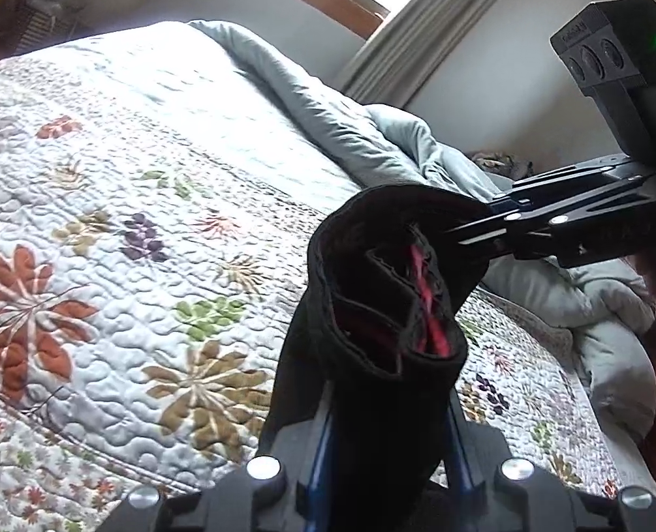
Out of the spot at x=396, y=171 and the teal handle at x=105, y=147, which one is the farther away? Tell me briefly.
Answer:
This image doesn't seem to have a teal handle in it.
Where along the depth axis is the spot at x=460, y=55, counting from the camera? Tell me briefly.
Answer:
I'd say 1.850 m.
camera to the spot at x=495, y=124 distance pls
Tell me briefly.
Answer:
The spot at x=495, y=124 sits about 2.147 m away.
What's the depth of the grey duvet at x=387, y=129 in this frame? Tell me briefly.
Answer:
Its depth is about 1.448 m.
